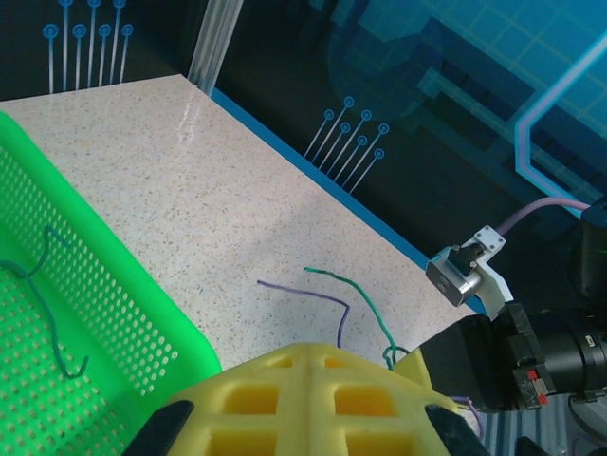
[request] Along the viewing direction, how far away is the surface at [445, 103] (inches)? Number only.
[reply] 21.3
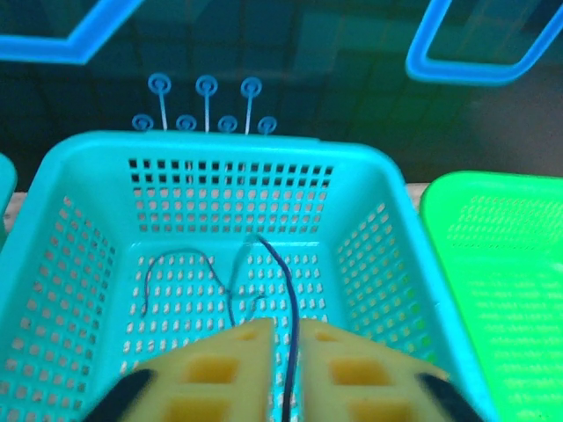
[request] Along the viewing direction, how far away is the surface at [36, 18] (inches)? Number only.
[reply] 8.8
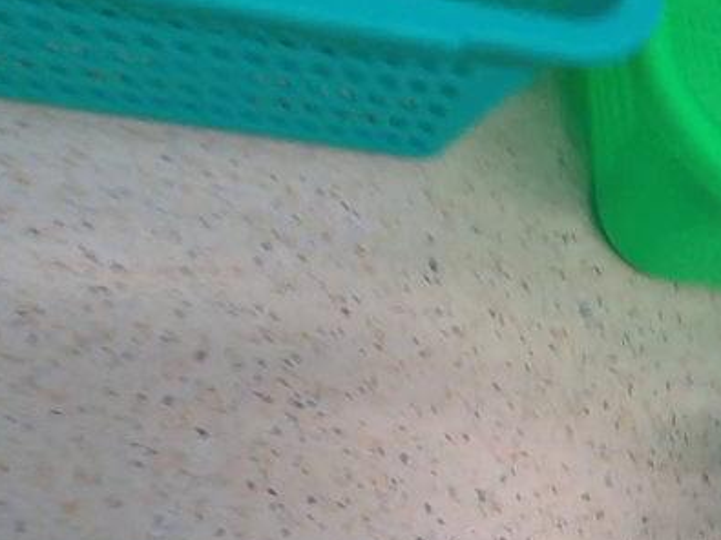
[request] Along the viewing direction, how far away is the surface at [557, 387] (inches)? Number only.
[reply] 10.3
